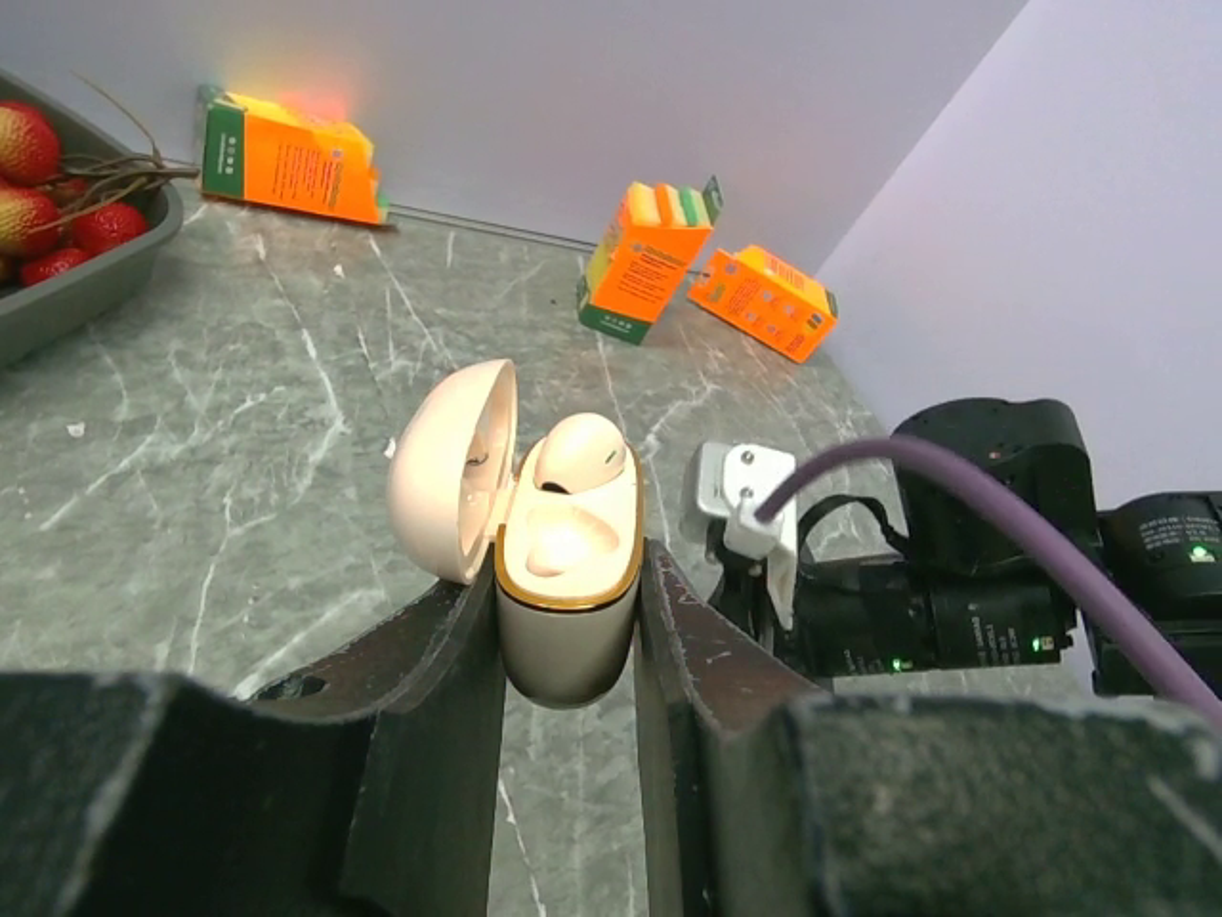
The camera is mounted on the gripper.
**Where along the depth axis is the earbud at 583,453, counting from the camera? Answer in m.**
0.130 meters.

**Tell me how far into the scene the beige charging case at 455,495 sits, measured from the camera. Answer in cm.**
10.5 centimeters.

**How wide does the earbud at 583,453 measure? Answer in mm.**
15 millimeters.

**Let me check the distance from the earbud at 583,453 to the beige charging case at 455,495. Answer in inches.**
1.2 inches.

